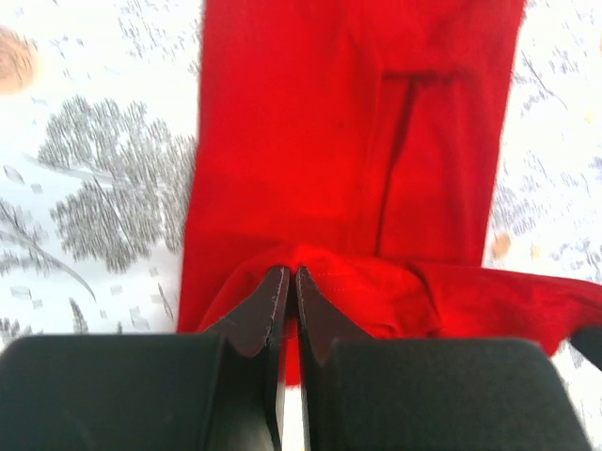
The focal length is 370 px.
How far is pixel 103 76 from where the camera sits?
0.184m

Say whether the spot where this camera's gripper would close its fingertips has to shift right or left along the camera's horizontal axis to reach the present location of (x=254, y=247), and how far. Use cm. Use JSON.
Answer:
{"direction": "left", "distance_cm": 2.2}

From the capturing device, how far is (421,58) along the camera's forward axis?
0.234m

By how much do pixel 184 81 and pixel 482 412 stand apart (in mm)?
207

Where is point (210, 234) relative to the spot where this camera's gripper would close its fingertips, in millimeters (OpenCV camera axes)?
(-46, -15, 60)

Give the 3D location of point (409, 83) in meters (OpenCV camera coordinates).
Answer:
(0.076, -0.095, 0.239)

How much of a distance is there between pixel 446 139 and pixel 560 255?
7.31 inches

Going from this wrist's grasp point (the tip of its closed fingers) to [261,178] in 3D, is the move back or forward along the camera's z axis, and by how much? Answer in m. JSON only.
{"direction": "forward", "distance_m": 0.065}

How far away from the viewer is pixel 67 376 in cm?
3.2

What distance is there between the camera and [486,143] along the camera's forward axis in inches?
10.47

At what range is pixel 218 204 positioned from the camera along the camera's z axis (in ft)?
0.687

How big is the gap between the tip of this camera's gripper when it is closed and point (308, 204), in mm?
85

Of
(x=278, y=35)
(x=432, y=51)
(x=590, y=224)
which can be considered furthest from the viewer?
(x=590, y=224)

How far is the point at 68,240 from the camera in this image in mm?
189

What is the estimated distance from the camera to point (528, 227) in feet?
1.039

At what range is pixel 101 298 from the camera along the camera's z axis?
199mm

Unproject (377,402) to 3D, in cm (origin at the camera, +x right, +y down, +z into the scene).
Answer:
(0.8, 1.7, 3.5)

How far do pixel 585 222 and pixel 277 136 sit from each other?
318 mm

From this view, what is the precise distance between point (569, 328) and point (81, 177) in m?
0.260

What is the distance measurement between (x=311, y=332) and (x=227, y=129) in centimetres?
15.2

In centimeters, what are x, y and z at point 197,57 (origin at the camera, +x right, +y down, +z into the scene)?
(-5.2, -9.3, 19.9)

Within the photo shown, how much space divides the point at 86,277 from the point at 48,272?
0.017 metres

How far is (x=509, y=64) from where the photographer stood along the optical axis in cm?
27.0

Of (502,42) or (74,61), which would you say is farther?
(502,42)

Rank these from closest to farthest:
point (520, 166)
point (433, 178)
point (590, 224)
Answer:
point (433, 178)
point (520, 166)
point (590, 224)

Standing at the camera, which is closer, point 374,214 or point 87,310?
point 87,310

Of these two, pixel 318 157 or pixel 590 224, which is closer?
pixel 318 157
